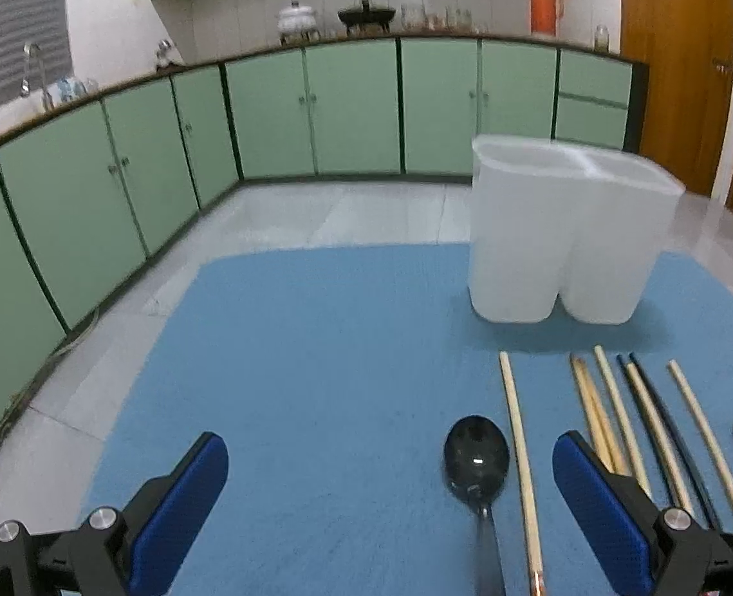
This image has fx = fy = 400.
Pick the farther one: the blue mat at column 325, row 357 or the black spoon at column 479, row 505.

The blue mat.

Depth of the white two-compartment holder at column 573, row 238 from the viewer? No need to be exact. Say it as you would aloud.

Two hundred thirty-three millimetres.

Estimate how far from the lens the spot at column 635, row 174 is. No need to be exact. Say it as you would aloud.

Two hundred fifty-one millimetres.

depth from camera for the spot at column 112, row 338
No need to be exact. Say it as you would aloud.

One thousand one hundred forty-six millimetres.

